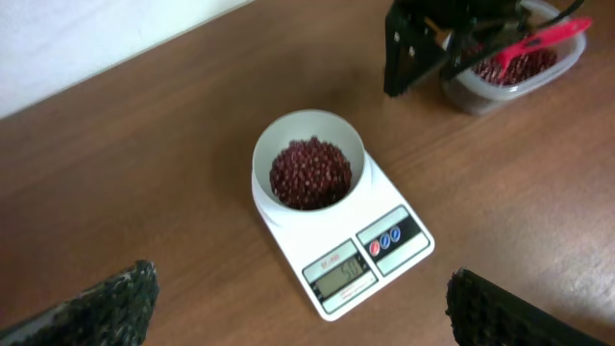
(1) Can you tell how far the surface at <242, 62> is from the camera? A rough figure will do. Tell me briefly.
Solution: The surface at <242, 62> is at a depth of 51 centimeters.
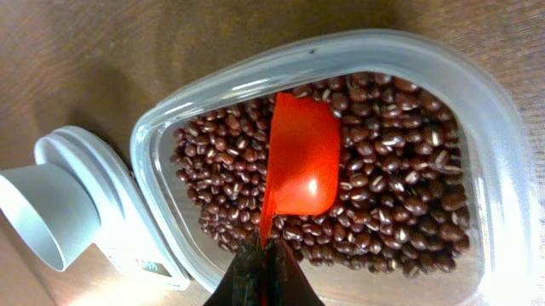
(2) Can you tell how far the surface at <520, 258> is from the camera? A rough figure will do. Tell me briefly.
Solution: The surface at <520, 258> is at a depth of 7 centimeters.
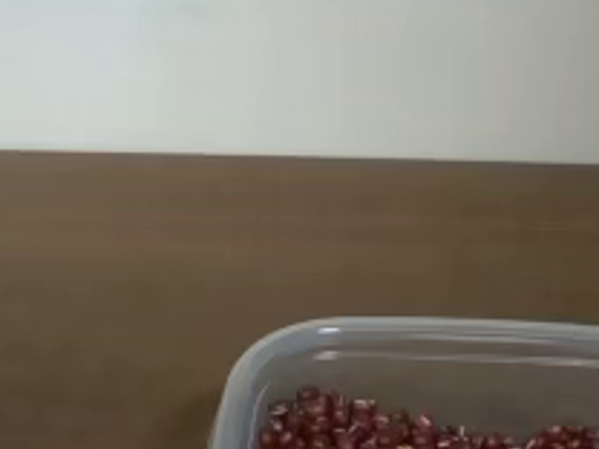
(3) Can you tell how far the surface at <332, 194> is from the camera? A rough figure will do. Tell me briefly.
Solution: The surface at <332, 194> is at a depth of 58 centimeters.
